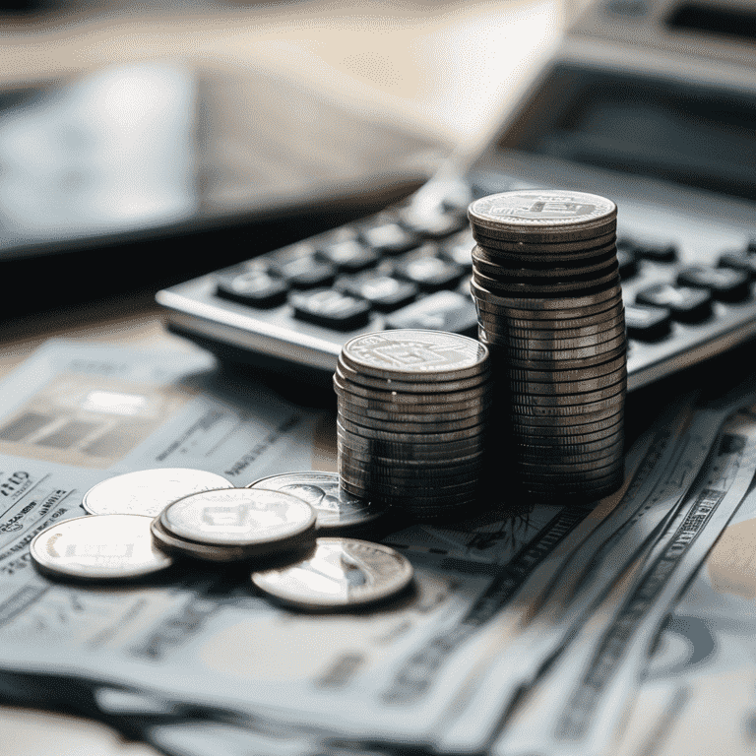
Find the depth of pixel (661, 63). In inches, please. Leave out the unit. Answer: 15.3
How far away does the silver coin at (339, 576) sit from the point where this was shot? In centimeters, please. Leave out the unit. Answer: 23.0
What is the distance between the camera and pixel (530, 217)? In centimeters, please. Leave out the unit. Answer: 24.8
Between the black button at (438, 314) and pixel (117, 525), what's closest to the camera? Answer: pixel (117, 525)
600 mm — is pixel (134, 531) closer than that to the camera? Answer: Yes.
